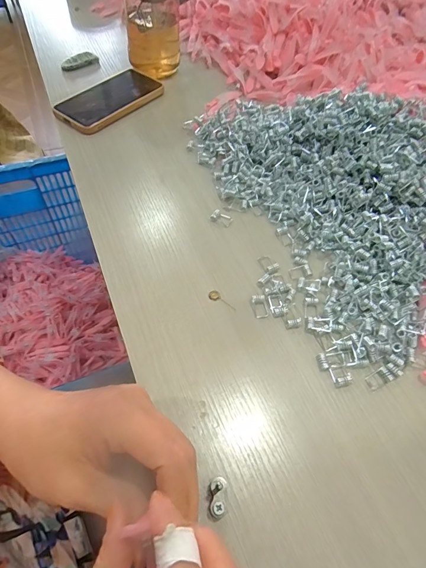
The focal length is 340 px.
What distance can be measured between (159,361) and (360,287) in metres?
0.210

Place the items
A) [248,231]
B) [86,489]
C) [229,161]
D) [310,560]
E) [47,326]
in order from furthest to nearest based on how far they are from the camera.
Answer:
[47,326]
[229,161]
[248,231]
[310,560]
[86,489]

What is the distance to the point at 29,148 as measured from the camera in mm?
1326

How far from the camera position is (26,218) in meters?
1.028

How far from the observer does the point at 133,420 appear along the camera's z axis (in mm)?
177

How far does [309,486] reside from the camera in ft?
0.848

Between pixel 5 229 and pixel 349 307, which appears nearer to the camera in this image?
pixel 349 307

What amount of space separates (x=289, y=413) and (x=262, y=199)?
0.245m

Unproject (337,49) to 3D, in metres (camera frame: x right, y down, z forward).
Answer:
(0.203, -0.381, 0.560)

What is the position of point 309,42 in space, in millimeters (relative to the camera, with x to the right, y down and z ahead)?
(156, -389, 553)

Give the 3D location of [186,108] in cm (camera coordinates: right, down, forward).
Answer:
(-4.0, -26.4, 51.7)

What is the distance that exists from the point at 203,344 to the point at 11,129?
1386 mm

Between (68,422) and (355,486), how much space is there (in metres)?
0.216

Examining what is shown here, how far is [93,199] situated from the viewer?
411mm

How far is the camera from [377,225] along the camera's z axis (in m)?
0.373

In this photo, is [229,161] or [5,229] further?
[5,229]

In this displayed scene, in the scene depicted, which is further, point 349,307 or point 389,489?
point 349,307

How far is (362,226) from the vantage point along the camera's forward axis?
14.84 inches

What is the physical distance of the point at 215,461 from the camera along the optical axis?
26.1cm

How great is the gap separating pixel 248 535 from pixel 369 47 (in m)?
0.680

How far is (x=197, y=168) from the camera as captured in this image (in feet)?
1.459

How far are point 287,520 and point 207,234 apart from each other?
27.2 cm

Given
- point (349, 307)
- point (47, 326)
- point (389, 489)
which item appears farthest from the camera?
point (47, 326)
